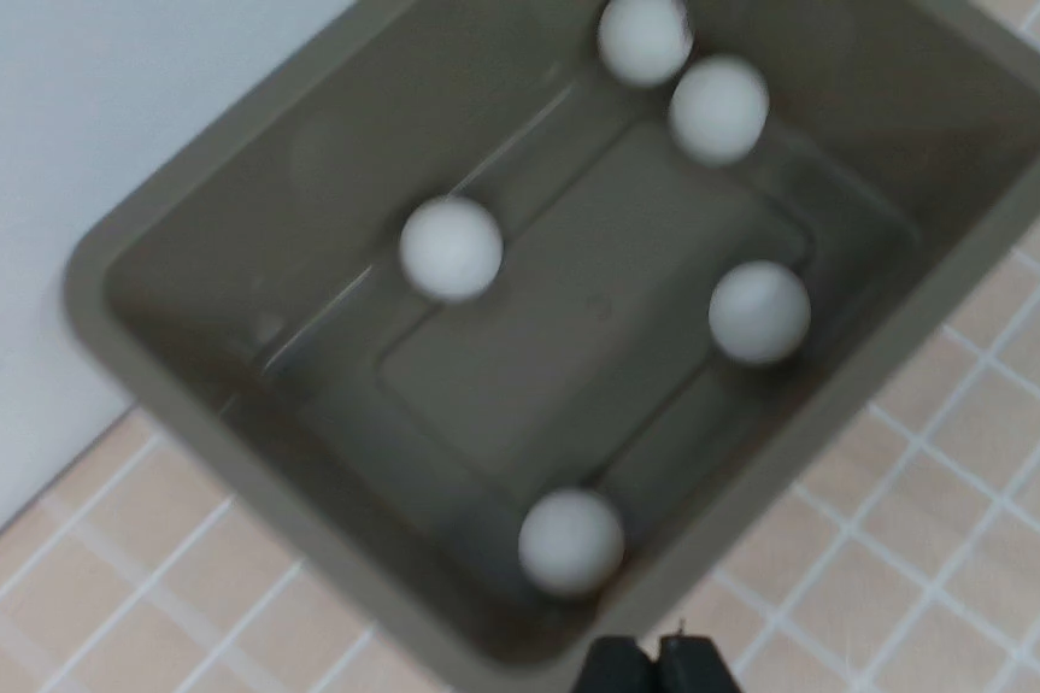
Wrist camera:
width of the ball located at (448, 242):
1.6 inches.
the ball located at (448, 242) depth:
16.4 inches.
